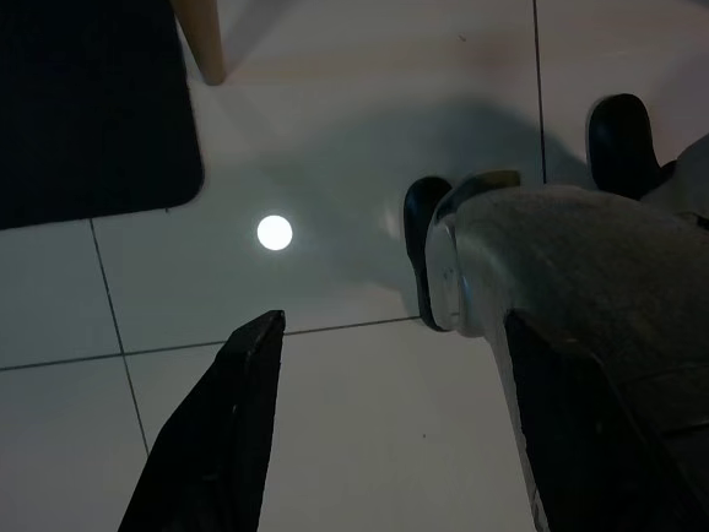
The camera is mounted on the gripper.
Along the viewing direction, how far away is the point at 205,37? Around 39.0 cm
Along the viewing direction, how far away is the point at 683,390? Around 9.5 cm
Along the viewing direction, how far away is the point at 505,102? Around 57.4 cm
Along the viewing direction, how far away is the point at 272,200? Around 58.9 cm
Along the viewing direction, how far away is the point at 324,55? Around 55.8 cm
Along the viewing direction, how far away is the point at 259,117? Around 57.1 cm
